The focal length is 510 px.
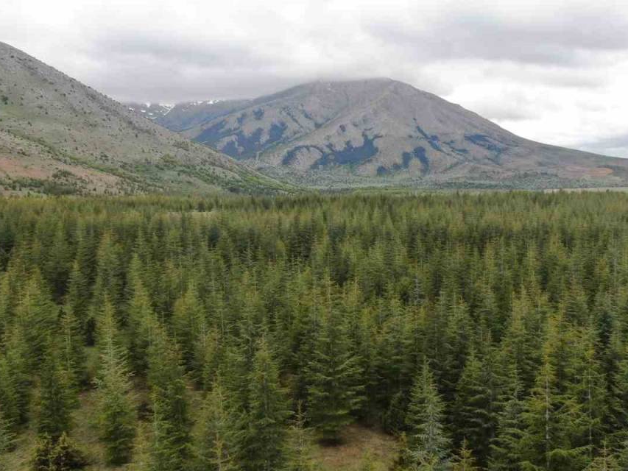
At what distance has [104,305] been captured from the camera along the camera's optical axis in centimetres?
6571

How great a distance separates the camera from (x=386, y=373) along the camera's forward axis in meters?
48.4

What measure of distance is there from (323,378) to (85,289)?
51864 millimetres

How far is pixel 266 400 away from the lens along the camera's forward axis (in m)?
32.6

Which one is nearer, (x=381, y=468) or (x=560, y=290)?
(x=381, y=468)

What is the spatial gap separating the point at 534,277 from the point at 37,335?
60.5 meters

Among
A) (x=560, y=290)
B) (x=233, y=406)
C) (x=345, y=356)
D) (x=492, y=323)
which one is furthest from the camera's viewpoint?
(x=560, y=290)

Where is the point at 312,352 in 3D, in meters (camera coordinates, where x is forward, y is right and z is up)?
(48.49, -0.03, -11.04)

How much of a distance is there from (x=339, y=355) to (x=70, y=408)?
867 inches

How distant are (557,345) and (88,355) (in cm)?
4892

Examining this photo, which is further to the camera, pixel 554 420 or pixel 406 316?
pixel 406 316

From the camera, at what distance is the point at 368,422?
47.1 m

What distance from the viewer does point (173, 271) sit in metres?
78.3

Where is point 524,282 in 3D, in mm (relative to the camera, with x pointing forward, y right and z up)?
(70311, 30187, -6846)

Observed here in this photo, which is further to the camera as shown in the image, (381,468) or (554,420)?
(381,468)

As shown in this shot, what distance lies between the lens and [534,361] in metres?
44.1

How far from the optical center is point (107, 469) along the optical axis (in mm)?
39118

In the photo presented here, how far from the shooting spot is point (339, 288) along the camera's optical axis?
78.1 meters

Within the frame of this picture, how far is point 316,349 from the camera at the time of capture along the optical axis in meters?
46.1

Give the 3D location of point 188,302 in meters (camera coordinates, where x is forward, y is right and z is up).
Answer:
(60.82, -14.29, -7.79)

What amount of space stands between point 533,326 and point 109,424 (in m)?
36.9

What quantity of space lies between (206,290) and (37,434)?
33446 millimetres

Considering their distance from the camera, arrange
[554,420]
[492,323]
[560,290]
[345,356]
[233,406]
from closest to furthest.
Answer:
[554,420] → [233,406] → [345,356] → [492,323] → [560,290]
